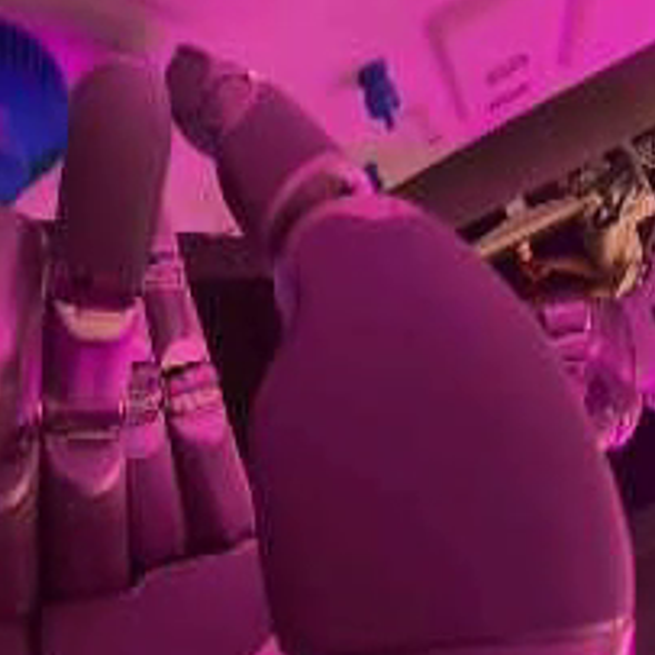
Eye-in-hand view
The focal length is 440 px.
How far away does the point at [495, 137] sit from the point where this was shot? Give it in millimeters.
~308 mm
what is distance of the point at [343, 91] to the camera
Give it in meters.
~0.168 m
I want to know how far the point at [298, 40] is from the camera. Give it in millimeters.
~125 mm
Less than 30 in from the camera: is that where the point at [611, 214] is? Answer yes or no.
no
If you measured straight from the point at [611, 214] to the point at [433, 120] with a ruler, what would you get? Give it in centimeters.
~149.1 cm
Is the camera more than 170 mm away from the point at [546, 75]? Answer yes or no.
yes
